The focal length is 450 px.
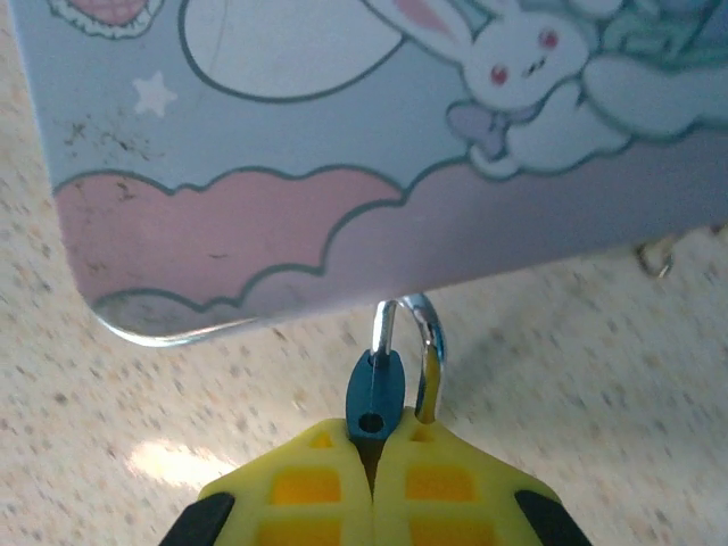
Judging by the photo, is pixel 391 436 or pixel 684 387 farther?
pixel 684 387

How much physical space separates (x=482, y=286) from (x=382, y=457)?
0.217 ft

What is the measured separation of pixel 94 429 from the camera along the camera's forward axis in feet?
0.468

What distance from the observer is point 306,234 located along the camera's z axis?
0.056 metres

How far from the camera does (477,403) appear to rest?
0.414ft

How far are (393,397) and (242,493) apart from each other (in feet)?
0.117

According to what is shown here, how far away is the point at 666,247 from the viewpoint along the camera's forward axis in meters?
0.119

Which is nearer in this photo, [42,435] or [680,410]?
[680,410]

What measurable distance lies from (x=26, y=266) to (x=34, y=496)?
0.076 m

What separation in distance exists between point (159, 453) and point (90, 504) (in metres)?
0.031

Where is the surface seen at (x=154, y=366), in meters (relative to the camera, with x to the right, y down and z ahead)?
(-0.067, 0.028, 0.139)

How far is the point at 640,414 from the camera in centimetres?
12.0

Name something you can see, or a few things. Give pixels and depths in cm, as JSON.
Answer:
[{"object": "padlock", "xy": [374, 396], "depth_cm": 8.8}, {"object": "tin", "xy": [341, 171], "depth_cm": 5.4}]

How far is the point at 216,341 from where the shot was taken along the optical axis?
0.137m

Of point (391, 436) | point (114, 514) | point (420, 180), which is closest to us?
point (420, 180)

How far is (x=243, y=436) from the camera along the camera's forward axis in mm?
136

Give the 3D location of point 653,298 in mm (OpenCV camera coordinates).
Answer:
(78, 6, 119)

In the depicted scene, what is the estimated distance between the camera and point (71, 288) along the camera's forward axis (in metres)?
0.143
